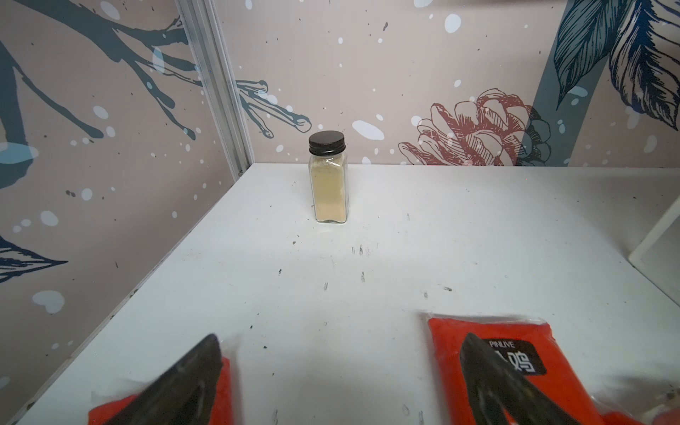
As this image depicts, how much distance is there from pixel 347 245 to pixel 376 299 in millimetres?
76

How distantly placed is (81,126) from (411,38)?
448 mm

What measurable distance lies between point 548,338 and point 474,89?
37.2cm

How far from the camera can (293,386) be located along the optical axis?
17.8 centimetres

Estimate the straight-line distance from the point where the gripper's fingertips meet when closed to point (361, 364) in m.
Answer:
0.115

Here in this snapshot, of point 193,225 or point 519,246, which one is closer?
point 519,246

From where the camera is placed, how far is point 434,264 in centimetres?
26.0

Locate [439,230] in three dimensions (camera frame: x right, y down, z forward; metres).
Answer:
(0.128, 0.027, 0.303)

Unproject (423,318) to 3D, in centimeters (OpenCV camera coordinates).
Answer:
(7.5, 9.3, 21.3)

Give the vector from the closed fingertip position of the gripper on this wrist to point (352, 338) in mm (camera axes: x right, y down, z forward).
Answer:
(12, 53, 109)

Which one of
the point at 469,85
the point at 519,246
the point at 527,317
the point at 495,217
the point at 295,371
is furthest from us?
the point at 469,85

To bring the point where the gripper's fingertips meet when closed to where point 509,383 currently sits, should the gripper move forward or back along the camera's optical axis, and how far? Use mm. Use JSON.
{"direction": "back", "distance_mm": 25}

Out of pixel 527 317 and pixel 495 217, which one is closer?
pixel 527 317

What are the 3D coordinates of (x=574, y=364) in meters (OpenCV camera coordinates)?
(0.177, 0.110, 0.179)

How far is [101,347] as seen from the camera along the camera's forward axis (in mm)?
208

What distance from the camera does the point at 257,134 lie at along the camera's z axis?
50.1 cm

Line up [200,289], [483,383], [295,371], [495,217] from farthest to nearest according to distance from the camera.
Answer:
[495,217] > [200,289] > [295,371] > [483,383]

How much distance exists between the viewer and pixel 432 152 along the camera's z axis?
1.538 ft

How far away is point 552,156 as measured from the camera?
17.28 inches

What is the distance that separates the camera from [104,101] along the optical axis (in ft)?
0.908

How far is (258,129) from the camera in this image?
0.495 m

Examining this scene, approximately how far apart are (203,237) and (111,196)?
111mm

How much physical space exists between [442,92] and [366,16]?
0.172 m

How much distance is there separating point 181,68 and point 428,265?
0.451 m

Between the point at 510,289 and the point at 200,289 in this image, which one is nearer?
the point at 510,289

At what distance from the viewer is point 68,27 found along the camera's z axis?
0.243m

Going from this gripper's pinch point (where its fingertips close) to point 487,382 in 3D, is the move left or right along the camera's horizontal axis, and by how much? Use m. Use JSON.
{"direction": "right", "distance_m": 0.049}
